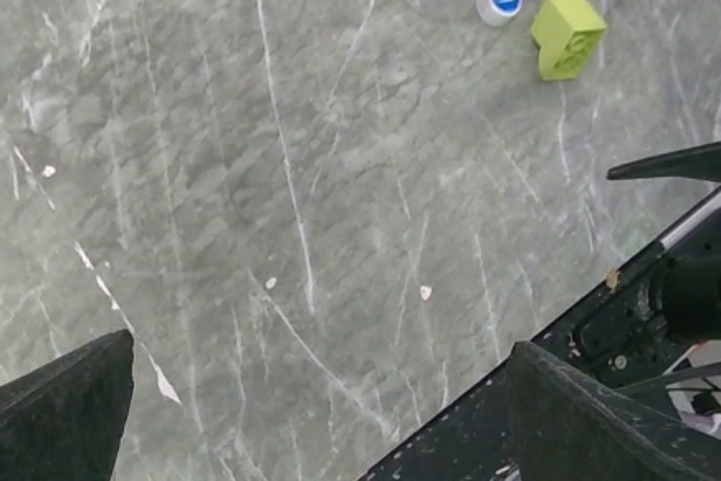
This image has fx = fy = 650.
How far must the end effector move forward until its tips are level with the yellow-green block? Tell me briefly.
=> Around 342 mm to go.
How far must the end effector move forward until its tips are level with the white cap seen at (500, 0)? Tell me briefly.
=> Around 370 mm to go.
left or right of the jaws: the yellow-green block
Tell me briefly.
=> From what I can see, right.
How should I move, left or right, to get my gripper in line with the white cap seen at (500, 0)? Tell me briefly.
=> Pretty sure it's right.
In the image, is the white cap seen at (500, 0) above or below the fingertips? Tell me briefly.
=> In the image, the white cap seen at (500, 0) is above the fingertips.
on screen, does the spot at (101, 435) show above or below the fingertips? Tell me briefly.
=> The spot at (101, 435) appears below the fingertips in the camera image.
